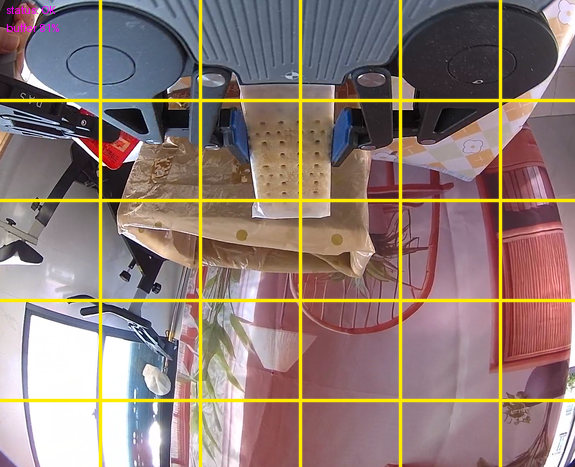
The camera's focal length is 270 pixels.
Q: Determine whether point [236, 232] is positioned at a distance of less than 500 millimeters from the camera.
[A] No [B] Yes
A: B
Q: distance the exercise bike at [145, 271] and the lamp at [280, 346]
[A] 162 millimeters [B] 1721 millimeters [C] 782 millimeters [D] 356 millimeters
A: C
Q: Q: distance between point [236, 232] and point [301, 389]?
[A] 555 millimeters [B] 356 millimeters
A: A
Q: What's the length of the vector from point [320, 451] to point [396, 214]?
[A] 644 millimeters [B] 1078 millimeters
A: A
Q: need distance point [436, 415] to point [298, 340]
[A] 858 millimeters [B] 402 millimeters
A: B
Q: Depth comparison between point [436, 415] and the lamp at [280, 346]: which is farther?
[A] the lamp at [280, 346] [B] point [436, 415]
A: A
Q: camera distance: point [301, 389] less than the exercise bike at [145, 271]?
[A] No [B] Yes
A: B
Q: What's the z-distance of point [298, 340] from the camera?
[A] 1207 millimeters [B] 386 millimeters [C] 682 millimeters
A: C
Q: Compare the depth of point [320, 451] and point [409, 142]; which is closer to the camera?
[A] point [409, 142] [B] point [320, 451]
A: A
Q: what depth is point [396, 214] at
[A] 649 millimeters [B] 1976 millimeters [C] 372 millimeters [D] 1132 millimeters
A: A
